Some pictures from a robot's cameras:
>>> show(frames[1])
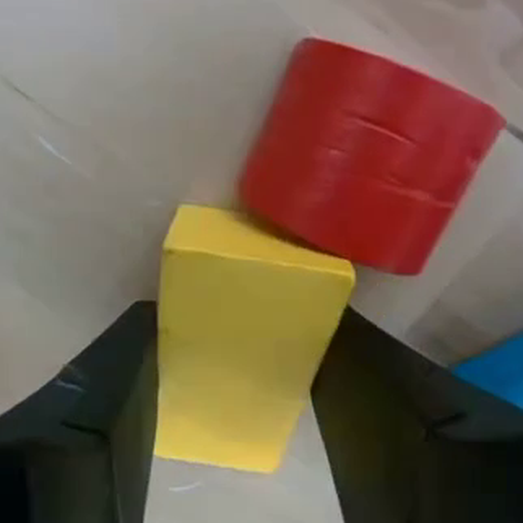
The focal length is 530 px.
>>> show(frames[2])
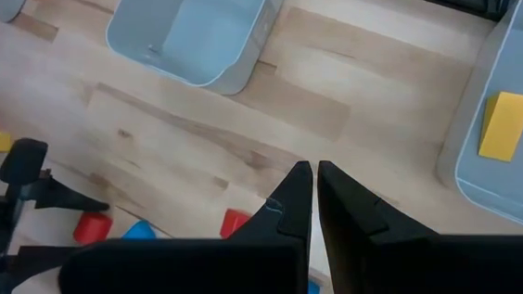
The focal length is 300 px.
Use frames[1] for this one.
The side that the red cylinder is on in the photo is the right.
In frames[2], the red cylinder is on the left.
